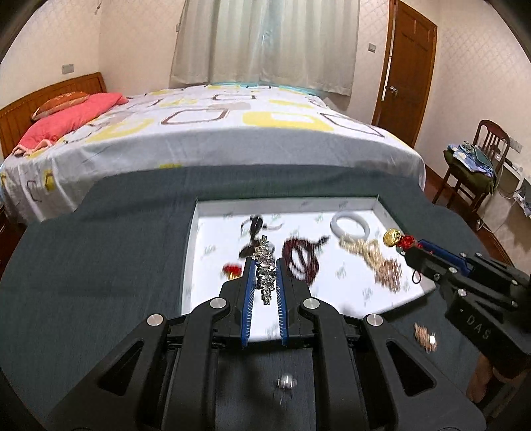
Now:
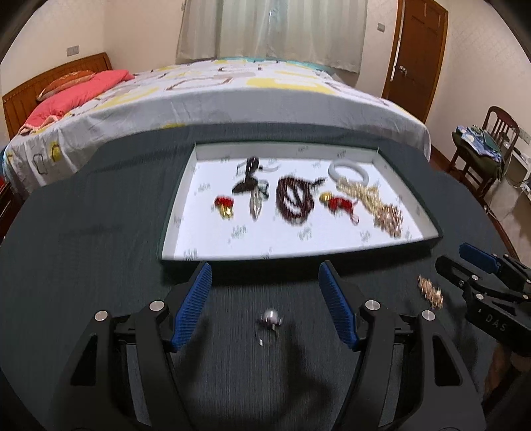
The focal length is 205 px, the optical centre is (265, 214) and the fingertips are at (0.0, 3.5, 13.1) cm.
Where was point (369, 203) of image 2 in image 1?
[371, 259]
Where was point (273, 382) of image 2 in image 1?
out of view
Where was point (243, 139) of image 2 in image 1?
[245, 196]
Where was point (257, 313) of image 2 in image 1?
[274, 378]
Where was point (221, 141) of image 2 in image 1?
[224, 198]
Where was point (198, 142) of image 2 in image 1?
[201, 198]
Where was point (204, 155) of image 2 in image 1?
[207, 211]
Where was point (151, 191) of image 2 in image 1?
[155, 251]
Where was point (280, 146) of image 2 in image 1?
[283, 202]
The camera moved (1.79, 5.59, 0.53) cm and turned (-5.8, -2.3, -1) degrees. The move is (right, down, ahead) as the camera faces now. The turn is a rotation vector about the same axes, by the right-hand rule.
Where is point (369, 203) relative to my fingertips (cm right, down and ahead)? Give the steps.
Match in image 1: (371, 259)
Lens distortion: too large to triangulate
Depth by eye ≈ 25.4 cm
Right of the camera ≈ 14.2 cm
Down from the camera ≈ -1.5 cm
From the fingertips = (right, down, depth) - fingertips = (14.2, -1.5, 25.4) - (0.0, 3.5, 13.1) = (14.2, -5.0, 12.3) cm
If I closed now, would that point be between the fingertips? no
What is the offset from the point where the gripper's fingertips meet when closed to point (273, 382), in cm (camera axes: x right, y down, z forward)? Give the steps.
Match in image 1: out of view, so can't triangulate
Depth by eye ≈ 11.7 cm
Right of the camera ≈ 0.6 cm
Down from the camera ≈ 12.8 cm
From the fingertips = (right, down, depth) - fingertips = (0.6, 12.8, 11.7) - (0.0, 3.5, 13.1) = (0.6, 9.3, -1.4) cm
If I closed now, would that point be between the fingertips? no
